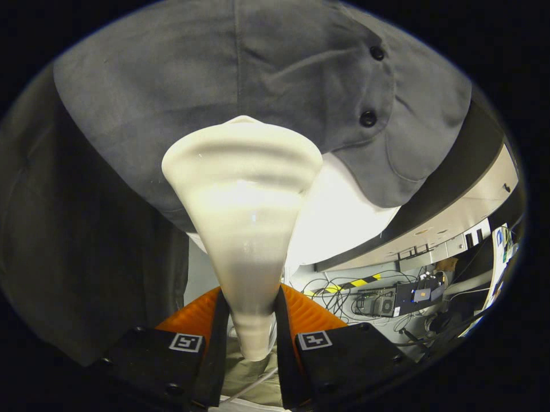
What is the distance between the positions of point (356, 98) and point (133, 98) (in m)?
0.145

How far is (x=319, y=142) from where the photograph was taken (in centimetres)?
12.9

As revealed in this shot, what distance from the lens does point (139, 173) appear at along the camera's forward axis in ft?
0.394

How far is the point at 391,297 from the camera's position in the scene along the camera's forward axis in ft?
2.393

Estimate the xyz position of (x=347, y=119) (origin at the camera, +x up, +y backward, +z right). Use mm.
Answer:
(69, -112, 53)

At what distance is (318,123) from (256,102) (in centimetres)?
4.5

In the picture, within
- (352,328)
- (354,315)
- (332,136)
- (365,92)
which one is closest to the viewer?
(352,328)

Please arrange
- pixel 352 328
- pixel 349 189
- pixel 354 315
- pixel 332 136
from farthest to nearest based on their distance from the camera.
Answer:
pixel 354 315
pixel 349 189
pixel 332 136
pixel 352 328

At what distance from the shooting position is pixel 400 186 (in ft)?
0.545

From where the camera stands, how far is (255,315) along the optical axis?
10.7 centimetres

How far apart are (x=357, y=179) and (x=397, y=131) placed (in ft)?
0.221

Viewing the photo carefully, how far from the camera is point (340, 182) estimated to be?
0.170 metres

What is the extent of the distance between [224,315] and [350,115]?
6.78 inches

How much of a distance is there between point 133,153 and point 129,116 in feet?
0.116

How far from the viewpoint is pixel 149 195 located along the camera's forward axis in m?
0.141

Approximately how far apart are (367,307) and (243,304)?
115.6cm

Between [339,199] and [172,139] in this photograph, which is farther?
[339,199]

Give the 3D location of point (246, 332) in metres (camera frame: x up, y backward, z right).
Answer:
(-0.109, -0.109, -0.018)

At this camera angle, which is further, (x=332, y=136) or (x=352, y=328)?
(x=332, y=136)

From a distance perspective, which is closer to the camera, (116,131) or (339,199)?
(116,131)

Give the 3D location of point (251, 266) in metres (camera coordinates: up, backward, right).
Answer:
(-0.044, -0.112, -0.014)

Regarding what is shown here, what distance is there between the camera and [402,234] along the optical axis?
0.341 metres

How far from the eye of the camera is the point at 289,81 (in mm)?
91
